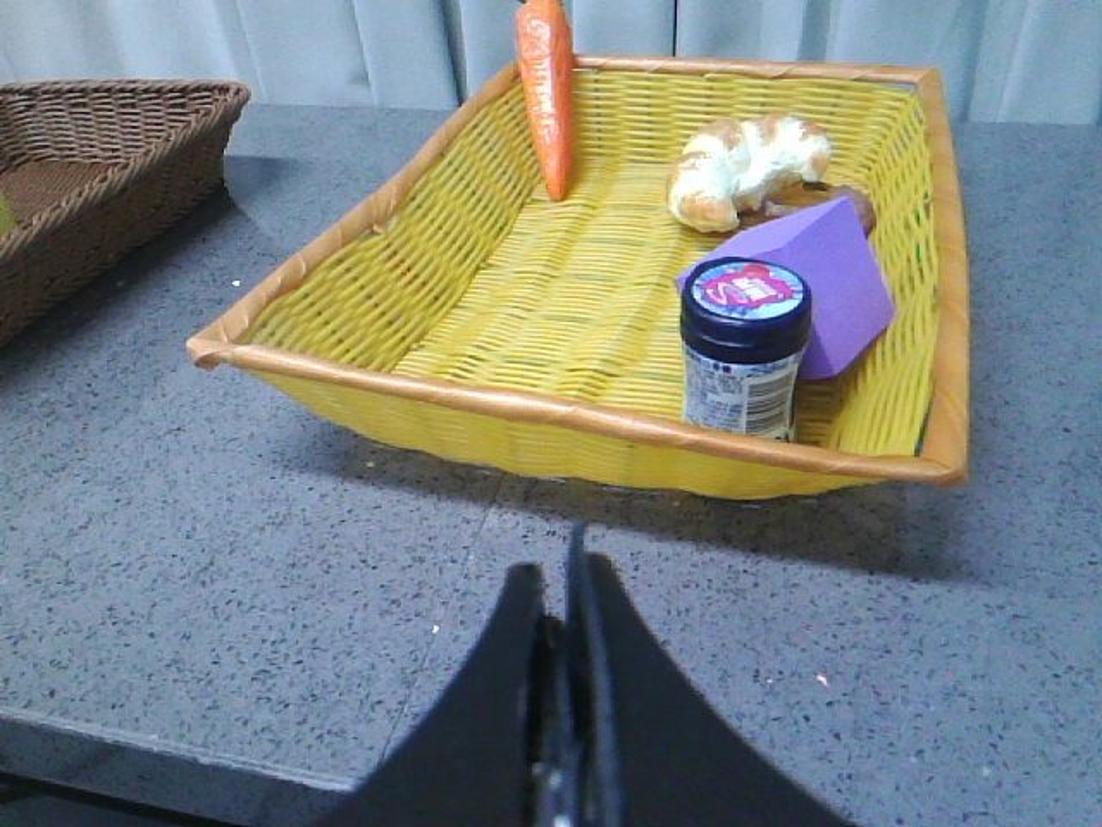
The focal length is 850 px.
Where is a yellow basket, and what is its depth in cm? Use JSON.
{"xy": [472, 319], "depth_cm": 46.2}
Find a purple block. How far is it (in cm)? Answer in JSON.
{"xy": [820, 242], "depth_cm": 35.7}
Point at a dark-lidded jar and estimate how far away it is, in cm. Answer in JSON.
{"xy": [744, 305], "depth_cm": 30.8}
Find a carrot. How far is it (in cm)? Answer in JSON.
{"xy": [544, 43], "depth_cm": 56.0}
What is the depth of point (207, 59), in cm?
82.5
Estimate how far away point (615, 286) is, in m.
0.48
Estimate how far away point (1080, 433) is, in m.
0.37
